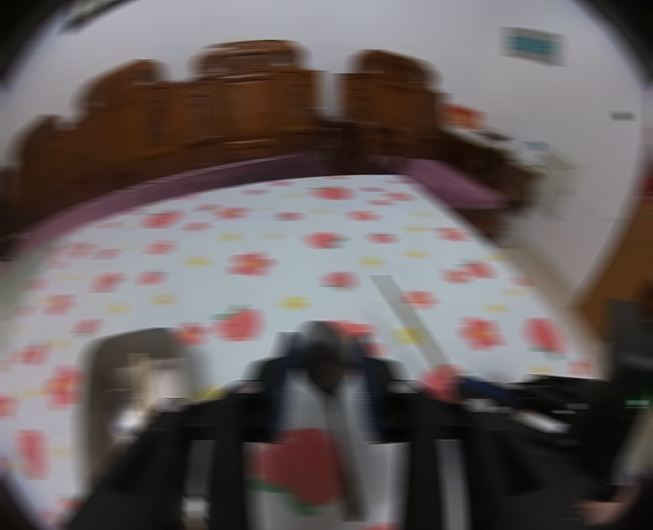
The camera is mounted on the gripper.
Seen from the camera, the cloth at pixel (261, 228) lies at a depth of 42 centimetres.
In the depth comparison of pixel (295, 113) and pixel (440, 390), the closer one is pixel (440, 390).
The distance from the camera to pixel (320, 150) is 110 centimetres.
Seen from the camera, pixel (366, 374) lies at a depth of 9 centimetres.
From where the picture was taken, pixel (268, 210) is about 47 centimetres away.
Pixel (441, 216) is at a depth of 51 centimetres.
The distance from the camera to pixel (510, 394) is 14 centimetres.
